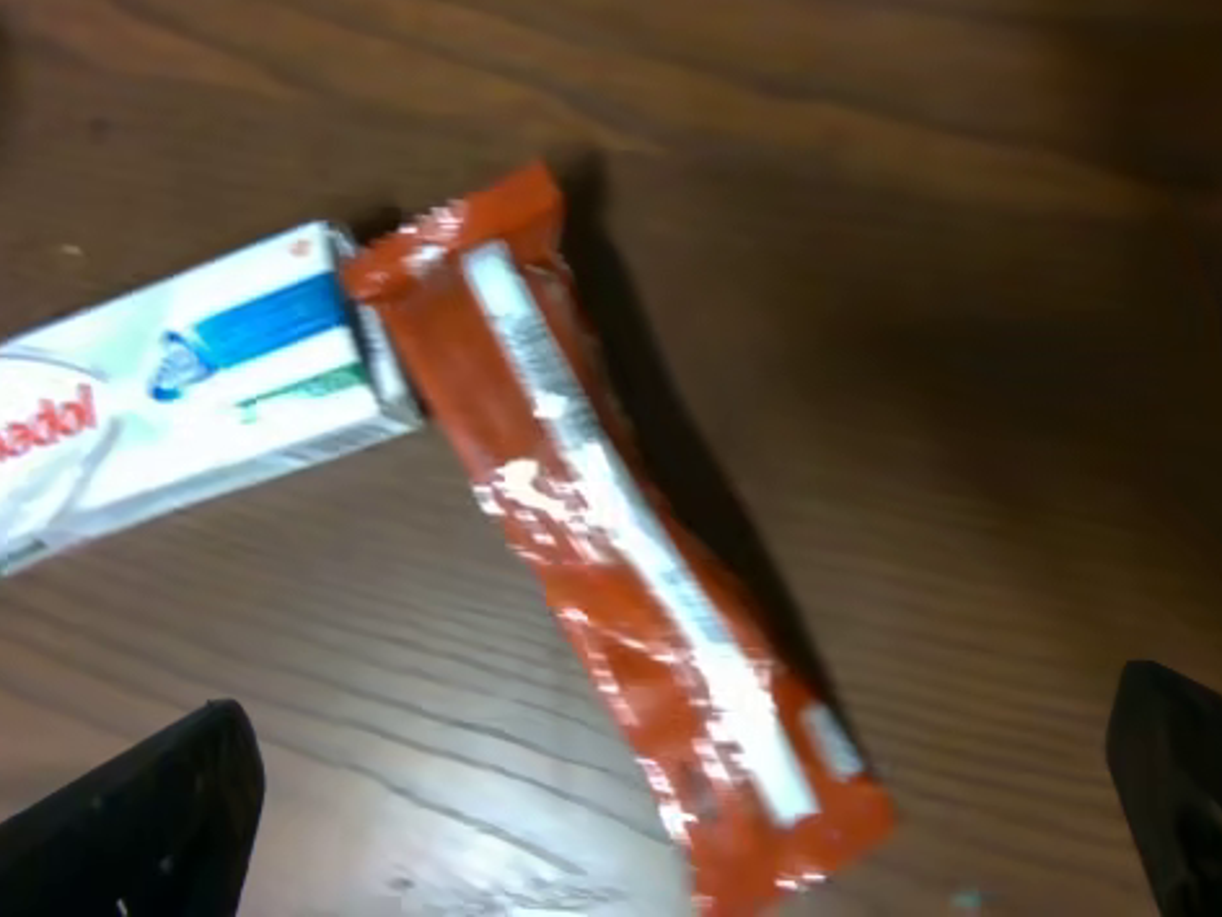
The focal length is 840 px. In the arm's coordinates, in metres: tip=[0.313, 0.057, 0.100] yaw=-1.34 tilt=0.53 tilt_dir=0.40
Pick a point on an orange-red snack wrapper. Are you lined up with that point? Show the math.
Orange-red snack wrapper: at (620, 553)
Where the gripper would land: (705, 645)
Error right in the picture ≈ -0.019 m
Error up in the picture ≈ 0.021 m
Picture right, in the arm's axes = (cos(yaw), sin(yaw)) = (cos(-1.34), sin(-1.34)) = (0.229, -0.973)
Picture up, in the arm's axes = (-sin(yaw), cos(yaw)) = (0.973, 0.229)
Move = error right × picture right + error up × picture up = -0.019 × (0.229, -0.973) + 0.021 × (0.973, 0.229) = (0.016, 0.023) m
New position = tip + move = (0.313, 0.057) + (0.016, 0.023) = (0.329, 0.080) m
Length of the move = √(0.016² + 0.023²) = 0.028 m
Lined up (within 0.02 m)? 0.028 ≥ 0.02, so no
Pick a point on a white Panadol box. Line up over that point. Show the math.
White Panadol box: at (138, 439)
Where the gripper would land: (705, 645)
Error right in the picture ≈ -0.134 m
Error up in the picture ≈ 0.046 m
Picture right, in the arm's axes = (cos(yaw), sin(yaw)) = (cos(-1.34), sin(-1.34)) = (0.229, -0.973)
Picture up, in the arm's axes = (-sin(yaw), cos(yaw)) = (0.973, 0.229)
Move = error right × picture right + error up × picture up = -0.134 × (0.229, -0.973) + 0.046 × (0.973, 0.229) = (0.014, 0.141) m
New position = tip + move = (0.313, 0.057) + (0.014, 0.141) = (0.327, 0.198) m
Length of the move = √(0.014² + 0.141²) = 0.142 m
Lined up already (within 0.02 m)? 0.142 ≥ 0.02, so no
